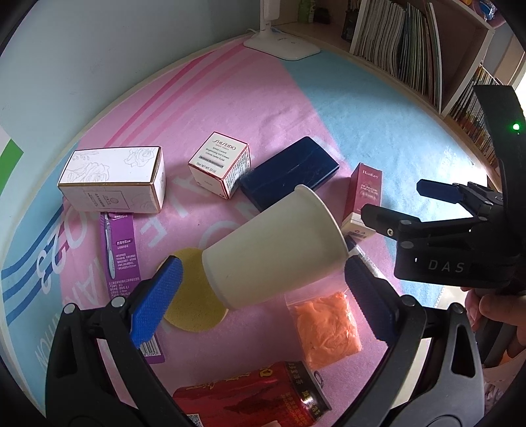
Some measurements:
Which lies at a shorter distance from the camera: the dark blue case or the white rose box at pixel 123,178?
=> The white rose box
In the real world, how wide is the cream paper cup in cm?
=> 5.5 centimeters
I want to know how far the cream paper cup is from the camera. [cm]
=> 11.6 centimeters
